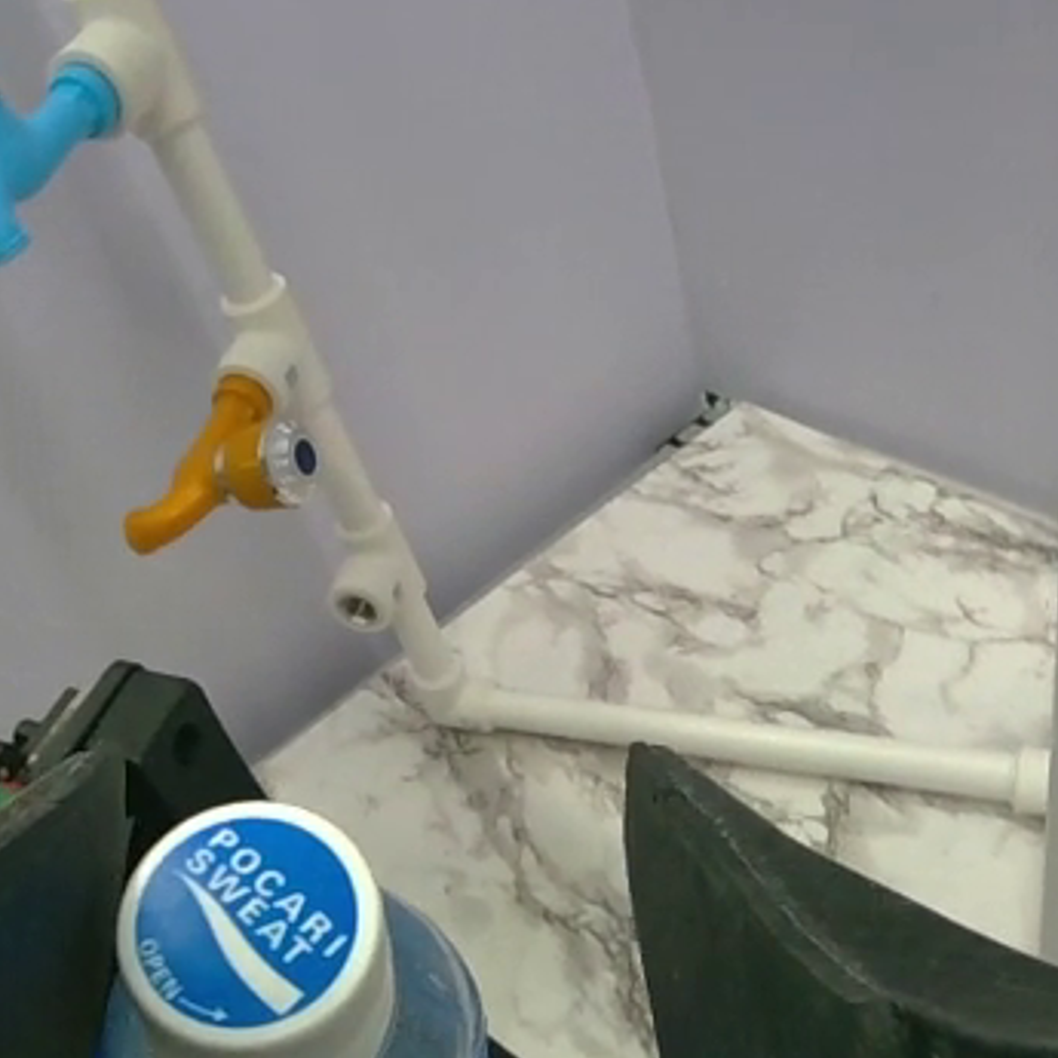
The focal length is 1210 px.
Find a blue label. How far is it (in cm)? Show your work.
Pixel: (246, 915)
Opposite edges: (143, 896), (351, 948)
Apparent size = sqrt((351 - 143)^2 + (948 - 896)^2) = 214 px
Real size: about 2.3 cm
Depth = focal length * real size / apparent size = 1210 * 2.3 / 214 = 13.0 cm
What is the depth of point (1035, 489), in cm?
76.0
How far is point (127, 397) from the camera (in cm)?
68.6
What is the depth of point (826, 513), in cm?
82.1
